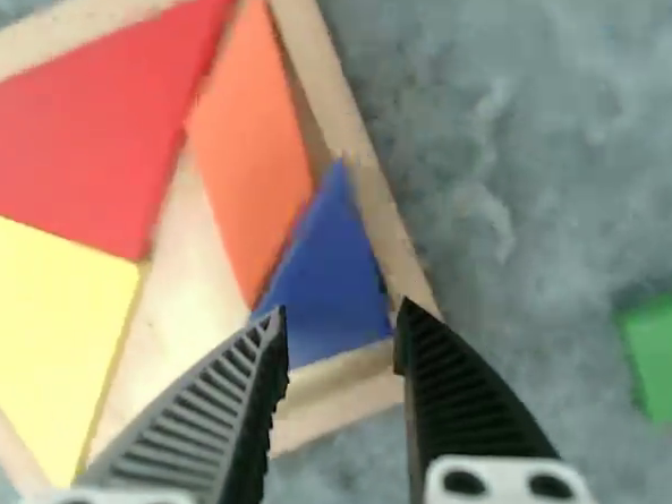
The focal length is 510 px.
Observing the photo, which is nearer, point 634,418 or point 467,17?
point 467,17

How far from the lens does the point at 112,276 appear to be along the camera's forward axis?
12.4cm

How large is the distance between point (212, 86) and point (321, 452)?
0.103 metres

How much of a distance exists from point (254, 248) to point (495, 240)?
0.064 metres

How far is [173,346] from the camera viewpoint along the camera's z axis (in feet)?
0.446

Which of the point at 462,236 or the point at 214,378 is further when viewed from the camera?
the point at 462,236

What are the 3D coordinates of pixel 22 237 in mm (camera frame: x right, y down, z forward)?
(-74, -3, 121)

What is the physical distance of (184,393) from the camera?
95 mm

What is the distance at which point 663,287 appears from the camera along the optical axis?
0.142 m

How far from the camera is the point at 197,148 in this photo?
121 mm

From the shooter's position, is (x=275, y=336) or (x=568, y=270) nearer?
(x=275, y=336)

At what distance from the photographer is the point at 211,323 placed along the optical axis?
0.135 meters

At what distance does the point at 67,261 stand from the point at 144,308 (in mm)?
22

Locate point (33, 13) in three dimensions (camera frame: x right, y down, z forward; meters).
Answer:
(-0.072, -0.057, 0.122)

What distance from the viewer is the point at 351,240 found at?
0.406ft

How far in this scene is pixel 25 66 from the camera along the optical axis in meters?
0.115

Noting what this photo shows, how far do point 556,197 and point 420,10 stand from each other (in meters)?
0.059

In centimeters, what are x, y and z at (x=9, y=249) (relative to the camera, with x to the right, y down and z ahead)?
(-7.7, -0.1, 12.2)

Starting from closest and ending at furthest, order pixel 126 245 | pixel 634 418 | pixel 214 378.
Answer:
pixel 214 378 < pixel 126 245 < pixel 634 418

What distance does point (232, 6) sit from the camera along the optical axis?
11.5 centimetres

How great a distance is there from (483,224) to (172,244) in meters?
0.081

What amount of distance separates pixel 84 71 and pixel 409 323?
9.2 centimetres

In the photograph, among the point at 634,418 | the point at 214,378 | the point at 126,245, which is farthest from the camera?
the point at 634,418
